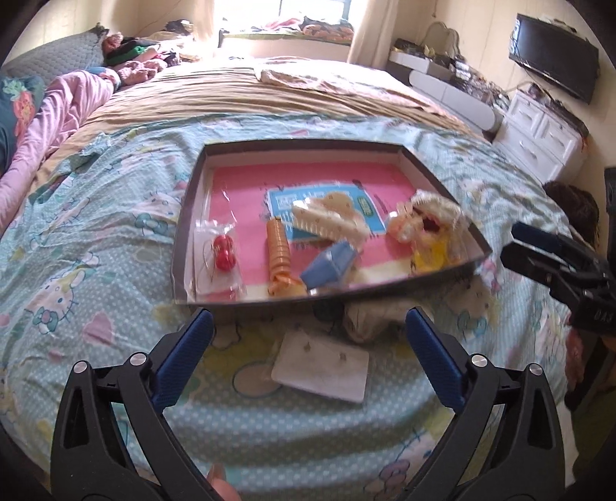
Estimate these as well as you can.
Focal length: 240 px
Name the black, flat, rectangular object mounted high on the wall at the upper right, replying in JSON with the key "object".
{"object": "television"}
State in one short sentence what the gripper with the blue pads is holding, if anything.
The gripper is open and isn't holding anything.
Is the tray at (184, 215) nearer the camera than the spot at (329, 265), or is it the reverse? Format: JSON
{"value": "spot at (329, 265)"}
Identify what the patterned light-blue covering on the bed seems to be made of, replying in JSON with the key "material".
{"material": "fabric"}
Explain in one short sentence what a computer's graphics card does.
A graphics card processes and produces the images shown on a computer's display.
